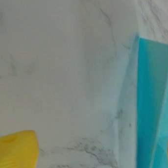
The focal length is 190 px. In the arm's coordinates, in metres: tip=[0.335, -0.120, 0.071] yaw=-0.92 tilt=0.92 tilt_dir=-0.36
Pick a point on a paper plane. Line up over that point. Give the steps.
Paper plane: at (158, 112)
Spot straight below the gripper: (39, 118)
Offset right in the picture ≈ 0.104 m
Offset up in the picture ≈ -0.007 m (as if seen from straight overhead; perspective puts the point's pixel above the landing spot)
Picture right, in the arm's axes = (cos(yaw), sin(yaw)) = (cos(-0.92), sin(-0.92)) = (0.606, -0.796)
Picture up, in the arm's axes = (-sin(yaw), cos(yaw)) = (0.796, 0.606)
Move = offset right × picture right + offset up × picture up = 0.104 × (0.606, -0.796) + (-0.007) × (0.796, 0.606) = (0.057, -0.087) m
Goal = tip + move = (0.335, -0.120) + (0.057, -0.087) = (0.392, -0.207) m
Distance to move = √(0.057² + (-0.087)²) = 0.104 m
Lined up before the move (within 0.02 m)? 0.104 ≥ 0.02, so no
